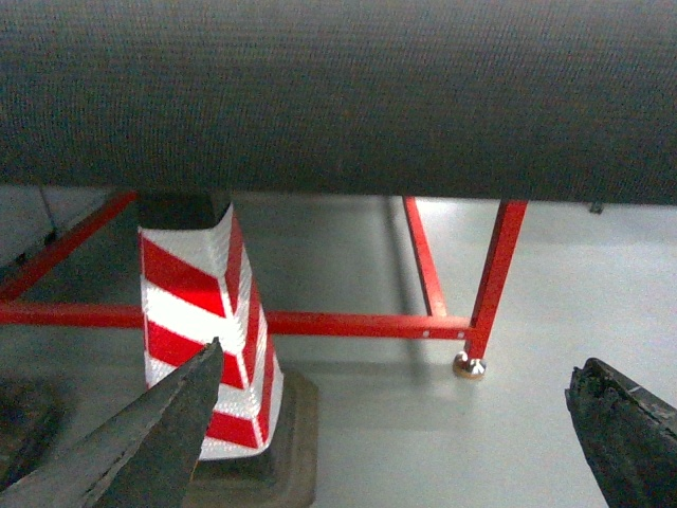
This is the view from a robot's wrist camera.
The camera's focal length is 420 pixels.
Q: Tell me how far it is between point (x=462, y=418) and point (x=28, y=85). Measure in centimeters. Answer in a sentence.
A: A string stretched from point (x=462, y=418) to point (x=28, y=85) would measure 97.8 centimeters.
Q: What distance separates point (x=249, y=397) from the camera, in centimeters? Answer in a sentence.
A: Point (x=249, y=397) sits 67.5 centimeters from the camera.
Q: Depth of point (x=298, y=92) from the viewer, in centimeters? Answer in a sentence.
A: The z-distance from the camera to point (x=298, y=92) is 12.8 centimeters.
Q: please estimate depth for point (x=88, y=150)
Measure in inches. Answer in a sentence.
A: In this image, the depth of point (x=88, y=150) is roughly 5.5 inches.
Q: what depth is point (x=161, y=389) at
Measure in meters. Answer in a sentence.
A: The distance from the camera to point (x=161, y=389) is 0.082 meters.
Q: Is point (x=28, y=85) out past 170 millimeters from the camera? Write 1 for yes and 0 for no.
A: 0
